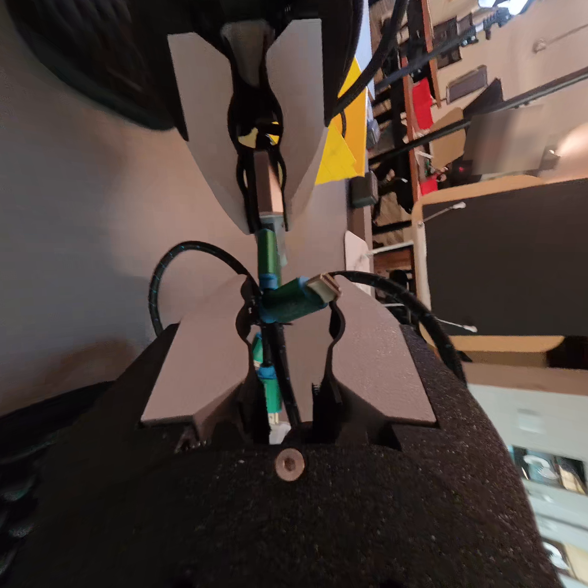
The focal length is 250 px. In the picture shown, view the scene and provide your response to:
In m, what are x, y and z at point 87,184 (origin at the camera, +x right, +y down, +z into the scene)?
(-0.161, -0.085, 0.191)

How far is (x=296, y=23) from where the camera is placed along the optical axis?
10.8 cm

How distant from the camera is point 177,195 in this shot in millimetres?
252

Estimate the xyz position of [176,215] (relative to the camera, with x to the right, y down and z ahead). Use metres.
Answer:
(-0.119, -0.080, 0.250)

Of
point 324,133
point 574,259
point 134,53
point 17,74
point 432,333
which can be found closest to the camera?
point 432,333

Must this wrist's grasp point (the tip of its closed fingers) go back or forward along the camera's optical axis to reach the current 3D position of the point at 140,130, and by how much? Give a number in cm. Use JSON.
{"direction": "forward", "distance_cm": 8.3}

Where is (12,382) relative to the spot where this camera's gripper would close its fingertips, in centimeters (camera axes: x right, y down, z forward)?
(-17.3, 6.3, 0.9)

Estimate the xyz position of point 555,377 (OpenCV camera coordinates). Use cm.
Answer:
(419.5, 133.1, 395.0)

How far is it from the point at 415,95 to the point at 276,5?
2487 millimetres

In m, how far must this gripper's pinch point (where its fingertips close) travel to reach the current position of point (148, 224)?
0.17

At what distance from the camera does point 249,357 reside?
0.08 m

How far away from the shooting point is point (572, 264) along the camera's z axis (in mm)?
448

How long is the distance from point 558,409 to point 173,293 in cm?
510.1

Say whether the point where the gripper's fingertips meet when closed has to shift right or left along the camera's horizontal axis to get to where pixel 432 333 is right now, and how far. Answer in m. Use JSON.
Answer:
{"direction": "right", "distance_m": 0.058}

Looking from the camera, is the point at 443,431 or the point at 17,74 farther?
the point at 17,74

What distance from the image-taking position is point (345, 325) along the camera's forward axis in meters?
0.09

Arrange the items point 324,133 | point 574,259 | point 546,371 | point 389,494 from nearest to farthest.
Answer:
point 389,494 < point 324,133 < point 574,259 < point 546,371

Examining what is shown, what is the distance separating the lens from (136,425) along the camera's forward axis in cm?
6.0

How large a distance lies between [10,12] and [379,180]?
2.74m

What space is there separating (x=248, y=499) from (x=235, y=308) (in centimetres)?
6.6

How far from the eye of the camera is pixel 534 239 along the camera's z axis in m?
0.47

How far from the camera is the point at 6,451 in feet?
0.45

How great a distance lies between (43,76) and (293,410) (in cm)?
28.6

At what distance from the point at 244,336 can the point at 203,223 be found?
0.697 feet

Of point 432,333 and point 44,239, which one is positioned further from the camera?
point 44,239

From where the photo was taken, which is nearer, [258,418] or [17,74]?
[258,418]

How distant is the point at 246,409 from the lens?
7.6 cm
